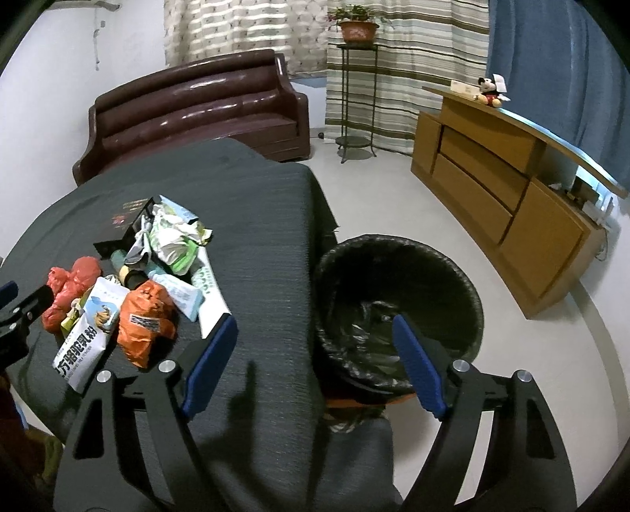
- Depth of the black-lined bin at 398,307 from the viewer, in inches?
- 16 in.
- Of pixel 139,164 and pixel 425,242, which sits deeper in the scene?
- Pixel 425,242.
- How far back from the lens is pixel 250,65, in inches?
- 62 in.
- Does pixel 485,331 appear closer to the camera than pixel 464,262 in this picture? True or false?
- True.
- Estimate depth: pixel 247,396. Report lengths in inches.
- 5 in.
